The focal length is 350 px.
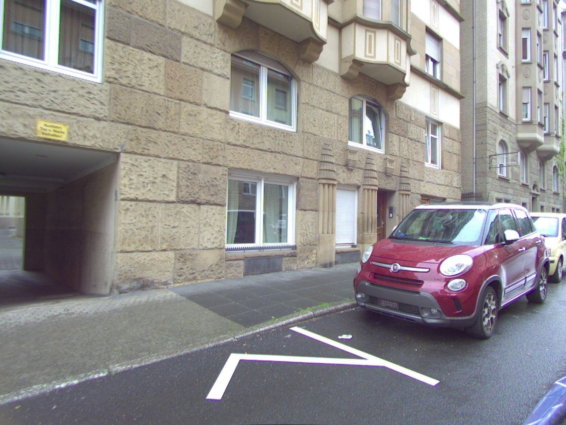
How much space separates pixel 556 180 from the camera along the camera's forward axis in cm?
2438

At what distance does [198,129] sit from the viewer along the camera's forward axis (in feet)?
22.1

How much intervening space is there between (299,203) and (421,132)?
647cm

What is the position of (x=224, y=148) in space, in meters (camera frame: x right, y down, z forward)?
(-1.19, -1.25, 7.15)

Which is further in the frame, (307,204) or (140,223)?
(307,204)

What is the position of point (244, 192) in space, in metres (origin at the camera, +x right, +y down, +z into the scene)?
(-1.30, -0.64, 11.89)

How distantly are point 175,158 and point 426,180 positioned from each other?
9.30m

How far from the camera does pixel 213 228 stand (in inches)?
276

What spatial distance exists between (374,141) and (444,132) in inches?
158

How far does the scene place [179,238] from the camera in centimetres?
653

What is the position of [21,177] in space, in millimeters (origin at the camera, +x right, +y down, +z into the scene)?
(-6953, -904, 9343)

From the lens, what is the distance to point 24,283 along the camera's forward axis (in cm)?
930

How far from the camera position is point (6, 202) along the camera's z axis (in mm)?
31798

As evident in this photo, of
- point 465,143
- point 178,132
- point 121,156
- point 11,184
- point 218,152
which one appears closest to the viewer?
point 121,156

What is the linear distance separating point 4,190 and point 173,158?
9.54 m

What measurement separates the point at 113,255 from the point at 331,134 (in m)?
5.91

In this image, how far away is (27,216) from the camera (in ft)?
41.3

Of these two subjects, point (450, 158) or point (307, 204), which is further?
point (450, 158)

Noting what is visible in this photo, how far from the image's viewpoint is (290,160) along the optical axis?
828 cm

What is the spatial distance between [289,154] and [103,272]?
454cm

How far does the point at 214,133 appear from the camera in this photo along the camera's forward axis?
700 centimetres

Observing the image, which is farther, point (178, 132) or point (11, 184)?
point (11, 184)

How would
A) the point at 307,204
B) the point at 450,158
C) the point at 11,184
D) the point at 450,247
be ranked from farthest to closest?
the point at 450,158
the point at 11,184
the point at 307,204
the point at 450,247
